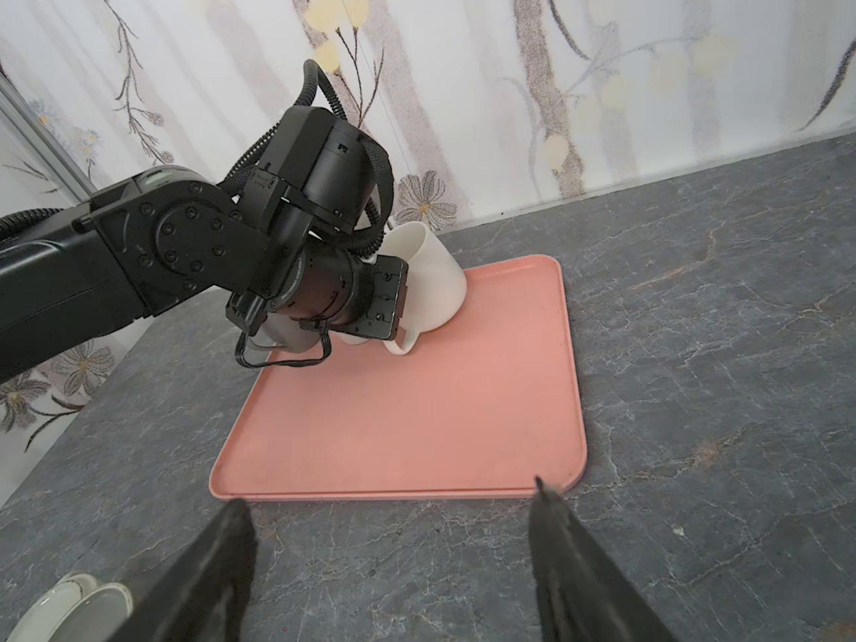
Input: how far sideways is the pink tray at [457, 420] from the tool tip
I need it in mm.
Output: 67 millimeters to the right.
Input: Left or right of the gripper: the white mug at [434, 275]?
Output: Right.
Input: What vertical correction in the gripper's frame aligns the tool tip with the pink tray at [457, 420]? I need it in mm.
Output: 213 millimeters down.
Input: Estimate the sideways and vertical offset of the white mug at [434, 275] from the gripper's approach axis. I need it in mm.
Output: 54 millimeters to the right / 129 millimeters down.
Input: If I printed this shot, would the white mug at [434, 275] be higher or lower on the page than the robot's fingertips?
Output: Higher.
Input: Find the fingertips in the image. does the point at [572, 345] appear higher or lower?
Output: Higher.
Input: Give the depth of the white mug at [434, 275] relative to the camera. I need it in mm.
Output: Approximately 471 millimeters.
